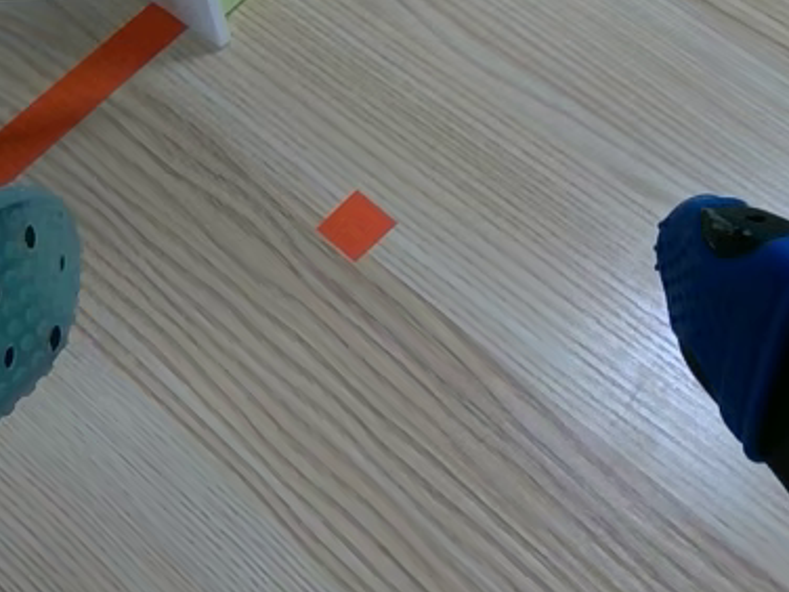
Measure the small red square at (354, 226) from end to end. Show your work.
True size ≈ 1.9 cm
Endpoints: (336, 245), (375, 207)
Size in pixels = √((375 - 336)² + (245 - 207)²) = 54 px
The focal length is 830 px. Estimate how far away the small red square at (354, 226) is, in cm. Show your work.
Depth = focal length · true size / size in pixels = 830 · 1.9 / 54 = 29.2 cm
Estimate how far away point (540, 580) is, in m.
0.240
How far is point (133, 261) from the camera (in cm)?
28.1
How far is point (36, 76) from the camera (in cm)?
31.1
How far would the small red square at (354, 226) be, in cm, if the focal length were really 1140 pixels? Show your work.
Depth = focal length · true size / size in pixels = 1140 · 1.9 / 54 = 40.1 cm
